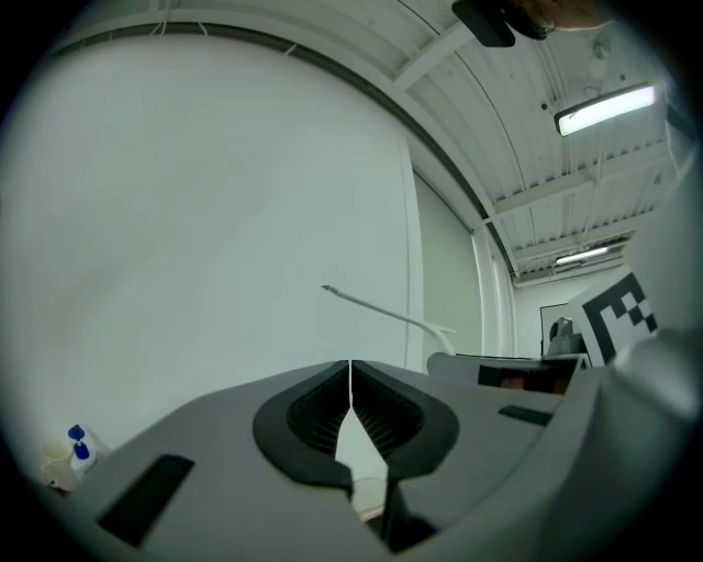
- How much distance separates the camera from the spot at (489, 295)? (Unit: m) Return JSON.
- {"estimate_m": 1.559}
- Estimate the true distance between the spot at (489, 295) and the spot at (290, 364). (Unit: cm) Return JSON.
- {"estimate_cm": 212.8}
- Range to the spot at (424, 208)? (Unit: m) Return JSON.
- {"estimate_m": 1.173}
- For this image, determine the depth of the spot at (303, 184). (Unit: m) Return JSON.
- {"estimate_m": 0.406}
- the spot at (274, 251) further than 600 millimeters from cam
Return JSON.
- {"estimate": false}
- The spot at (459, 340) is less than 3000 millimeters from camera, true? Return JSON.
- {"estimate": true}
